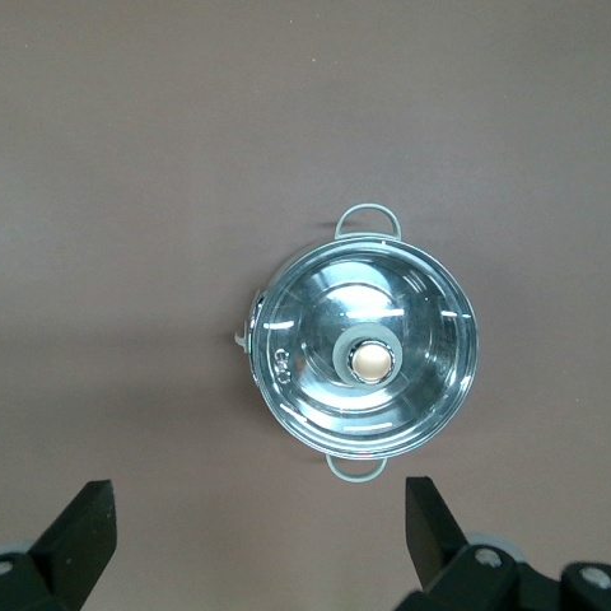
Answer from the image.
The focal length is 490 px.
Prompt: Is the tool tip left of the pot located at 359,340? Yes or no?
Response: Yes

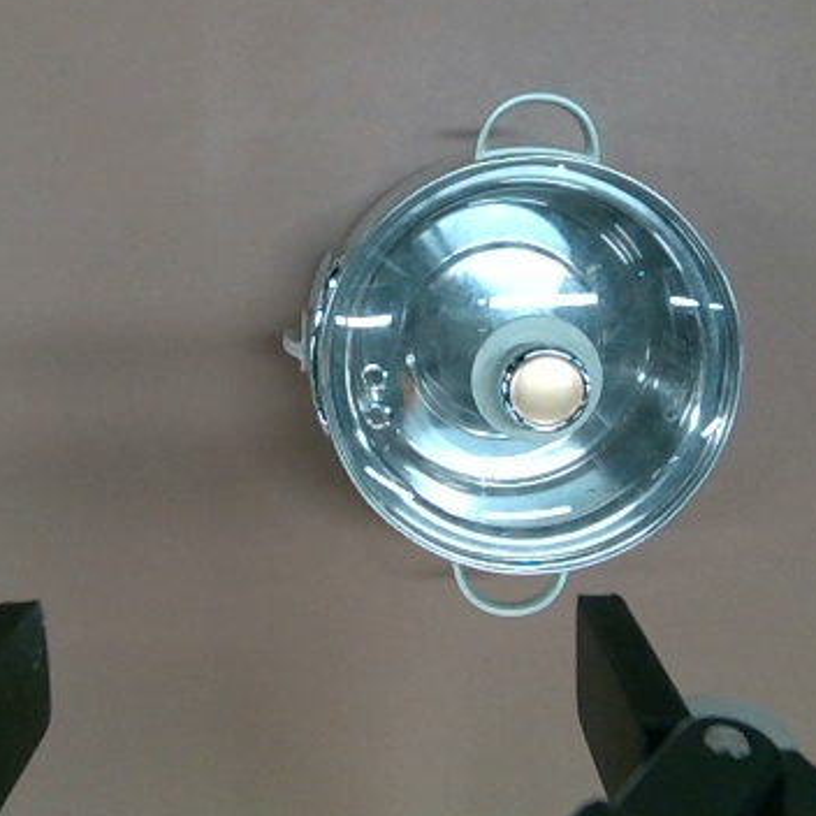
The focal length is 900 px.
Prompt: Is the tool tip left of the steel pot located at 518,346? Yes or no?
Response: Yes

